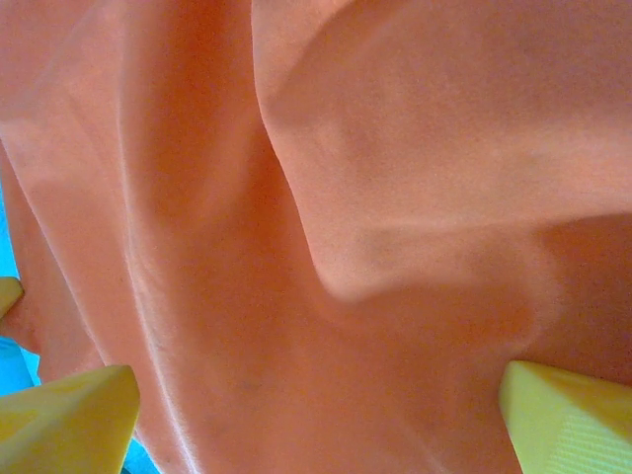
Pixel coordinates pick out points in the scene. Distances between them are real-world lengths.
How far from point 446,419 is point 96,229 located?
5.99 inches

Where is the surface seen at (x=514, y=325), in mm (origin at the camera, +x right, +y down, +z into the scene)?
(46, 20, 87)

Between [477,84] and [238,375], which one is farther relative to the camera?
[238,375]

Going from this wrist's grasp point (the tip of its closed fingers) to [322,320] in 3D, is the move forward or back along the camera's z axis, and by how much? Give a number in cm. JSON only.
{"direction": "forward", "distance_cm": 2.4}

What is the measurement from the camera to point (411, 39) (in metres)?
0.073

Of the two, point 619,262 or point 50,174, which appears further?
point 50,174

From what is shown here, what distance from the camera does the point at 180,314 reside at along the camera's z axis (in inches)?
5.09

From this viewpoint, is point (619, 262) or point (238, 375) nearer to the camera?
point (619, 262)

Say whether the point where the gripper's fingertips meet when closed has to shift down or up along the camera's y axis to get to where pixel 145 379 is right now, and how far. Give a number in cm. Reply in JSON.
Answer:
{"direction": "down", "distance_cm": 2.9}

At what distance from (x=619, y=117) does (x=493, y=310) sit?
4.6cm

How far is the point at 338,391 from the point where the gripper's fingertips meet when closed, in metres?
0.025

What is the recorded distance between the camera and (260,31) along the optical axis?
0.278ft

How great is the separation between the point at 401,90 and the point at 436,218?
0.091 ft

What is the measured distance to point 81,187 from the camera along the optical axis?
0.522ft

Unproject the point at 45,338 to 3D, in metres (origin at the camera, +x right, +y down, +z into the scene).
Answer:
(-0.188, 0.071, 0.272)

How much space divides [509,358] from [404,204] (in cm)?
4.4

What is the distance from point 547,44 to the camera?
0.206 ft

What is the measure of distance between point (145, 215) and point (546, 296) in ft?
0.366

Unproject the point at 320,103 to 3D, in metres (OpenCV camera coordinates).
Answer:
(0.002, -0.030, 0.085)

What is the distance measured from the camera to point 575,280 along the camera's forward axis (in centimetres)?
7.8

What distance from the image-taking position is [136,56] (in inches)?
4.35

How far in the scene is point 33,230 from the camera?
25.3cm

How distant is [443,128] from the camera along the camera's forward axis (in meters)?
0.074

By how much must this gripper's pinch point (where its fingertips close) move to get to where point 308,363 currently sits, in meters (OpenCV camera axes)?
(-0.002, 0.004, 0.027)

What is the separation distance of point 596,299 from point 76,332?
26.5cm

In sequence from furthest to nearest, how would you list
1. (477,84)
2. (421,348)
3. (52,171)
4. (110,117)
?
(52,171) → (110,117) → (421,348) → (477,84)

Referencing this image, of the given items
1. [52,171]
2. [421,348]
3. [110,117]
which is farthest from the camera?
[52,171]
